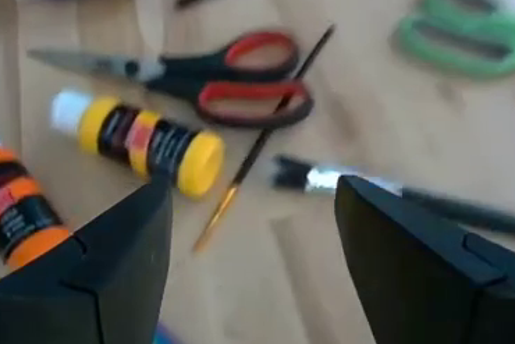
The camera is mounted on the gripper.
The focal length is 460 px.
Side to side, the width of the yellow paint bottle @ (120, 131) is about 3.1 centimeters.
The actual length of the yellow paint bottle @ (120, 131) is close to 10.2 centimeters.
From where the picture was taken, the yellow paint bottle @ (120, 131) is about 24.3 centimeters away.
